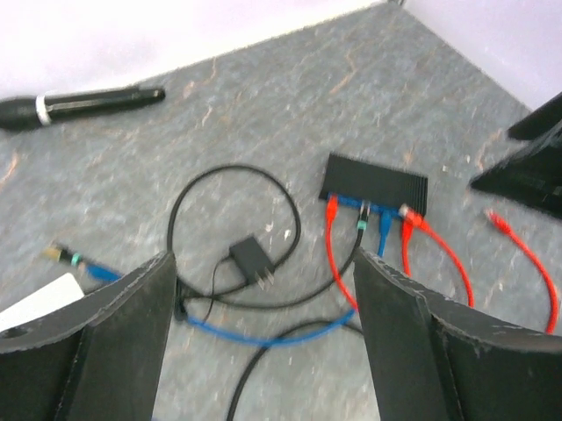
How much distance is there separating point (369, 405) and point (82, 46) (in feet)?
1.95

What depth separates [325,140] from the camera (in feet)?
1.91

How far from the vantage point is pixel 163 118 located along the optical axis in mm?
574

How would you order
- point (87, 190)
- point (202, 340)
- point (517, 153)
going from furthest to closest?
point (87, 190)
point (202, 340)
point (517, 153)

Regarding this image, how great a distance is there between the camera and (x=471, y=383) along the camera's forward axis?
0.212ft

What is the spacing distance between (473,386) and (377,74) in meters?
0.68

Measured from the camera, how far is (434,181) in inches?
22.13

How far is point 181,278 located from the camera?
1.471ft

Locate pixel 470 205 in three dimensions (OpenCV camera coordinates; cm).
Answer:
(26.8, -0.7, 54.6)

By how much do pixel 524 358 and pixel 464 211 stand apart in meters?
0.54

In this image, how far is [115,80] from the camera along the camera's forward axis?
59.8cm

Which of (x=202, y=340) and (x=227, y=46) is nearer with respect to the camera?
(x=202, y=340)

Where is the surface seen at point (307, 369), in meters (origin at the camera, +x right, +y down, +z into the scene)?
(0.029, 0.173, 0.411)

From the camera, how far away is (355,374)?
413 mm

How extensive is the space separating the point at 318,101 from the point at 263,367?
41.9 cm

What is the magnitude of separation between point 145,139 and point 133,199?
10.4 cm

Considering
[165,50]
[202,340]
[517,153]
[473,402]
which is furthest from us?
[165,50]

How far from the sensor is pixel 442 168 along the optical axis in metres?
0.58

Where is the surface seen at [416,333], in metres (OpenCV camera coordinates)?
(0.031, 0.028, 0.088)

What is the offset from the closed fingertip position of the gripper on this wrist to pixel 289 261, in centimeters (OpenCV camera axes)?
(1.6, 4.5, 32.5)

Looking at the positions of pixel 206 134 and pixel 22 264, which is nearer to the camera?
pixel 22 264

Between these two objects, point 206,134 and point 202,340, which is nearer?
point 202,340

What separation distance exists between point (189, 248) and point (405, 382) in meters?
0.40

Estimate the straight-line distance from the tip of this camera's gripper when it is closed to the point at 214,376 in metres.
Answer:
0.30

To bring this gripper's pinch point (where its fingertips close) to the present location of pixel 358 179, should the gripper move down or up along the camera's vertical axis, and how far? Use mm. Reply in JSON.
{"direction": "up", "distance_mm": 61}

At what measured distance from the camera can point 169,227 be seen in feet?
1.57

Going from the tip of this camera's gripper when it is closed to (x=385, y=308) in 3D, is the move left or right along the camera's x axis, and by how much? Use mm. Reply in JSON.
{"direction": "right", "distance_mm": 36}
